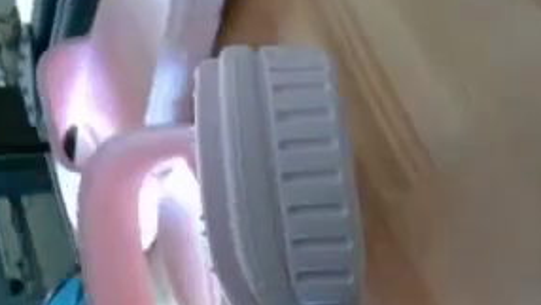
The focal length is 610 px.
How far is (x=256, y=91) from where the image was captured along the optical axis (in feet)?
0.349

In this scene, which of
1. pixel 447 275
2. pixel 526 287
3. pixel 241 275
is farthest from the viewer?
pixel 447 275

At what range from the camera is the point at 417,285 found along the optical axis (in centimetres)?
19.6

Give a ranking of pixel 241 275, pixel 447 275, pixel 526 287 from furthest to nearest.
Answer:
pixel 447 275 > pixel 526 287 > pixel 241 275

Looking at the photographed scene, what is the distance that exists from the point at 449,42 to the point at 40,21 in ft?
1.084

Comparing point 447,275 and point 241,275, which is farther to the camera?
point 447,275

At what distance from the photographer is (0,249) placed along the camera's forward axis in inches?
118.92

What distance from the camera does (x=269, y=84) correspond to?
0.354 ft

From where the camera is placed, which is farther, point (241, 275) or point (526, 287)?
point (526, 287)

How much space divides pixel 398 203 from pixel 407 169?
0.48 inches

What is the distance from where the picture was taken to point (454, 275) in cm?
18.3

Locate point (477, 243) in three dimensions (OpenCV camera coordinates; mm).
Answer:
(59, 26, 175)

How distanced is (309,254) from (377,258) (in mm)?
122

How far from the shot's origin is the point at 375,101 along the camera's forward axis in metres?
0.208

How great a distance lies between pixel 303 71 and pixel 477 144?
8.4 cm

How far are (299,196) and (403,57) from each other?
0.360 feet

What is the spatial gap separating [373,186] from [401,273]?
1.22 inches

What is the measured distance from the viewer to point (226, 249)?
0.096 m

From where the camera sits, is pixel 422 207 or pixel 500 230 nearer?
pixel 500 230

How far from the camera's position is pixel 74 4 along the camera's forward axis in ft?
1.212

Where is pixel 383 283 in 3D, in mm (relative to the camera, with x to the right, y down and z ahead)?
(39, 45, 210)

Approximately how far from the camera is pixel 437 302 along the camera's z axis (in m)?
0.189

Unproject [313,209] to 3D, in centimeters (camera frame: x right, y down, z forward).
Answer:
(0.7, 0.9, 9.8)
